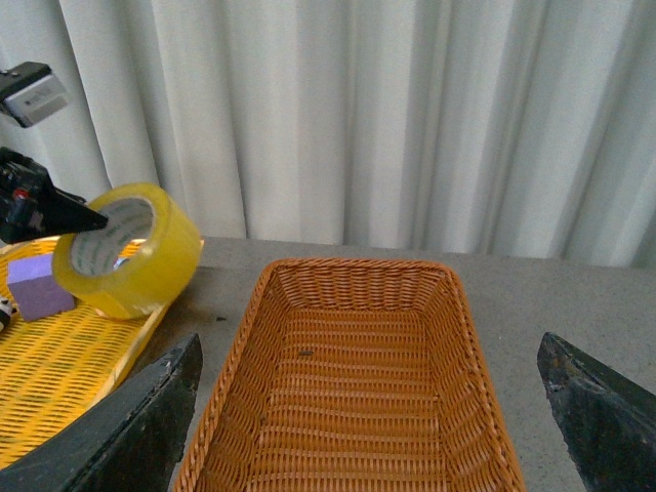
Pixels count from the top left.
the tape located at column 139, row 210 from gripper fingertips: 42.4cm
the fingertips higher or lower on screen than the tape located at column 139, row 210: Lower
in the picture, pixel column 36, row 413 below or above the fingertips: Below
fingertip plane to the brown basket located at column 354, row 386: 22.1cm
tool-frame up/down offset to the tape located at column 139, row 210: Down 12.0cm
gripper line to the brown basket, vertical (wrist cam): Down 26.5cm
